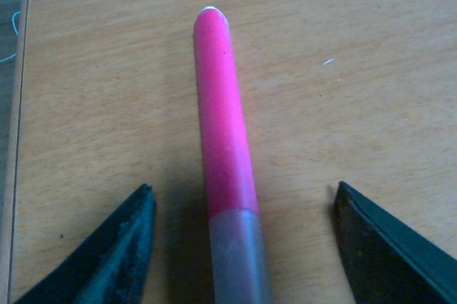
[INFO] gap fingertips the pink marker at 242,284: 1 inch.
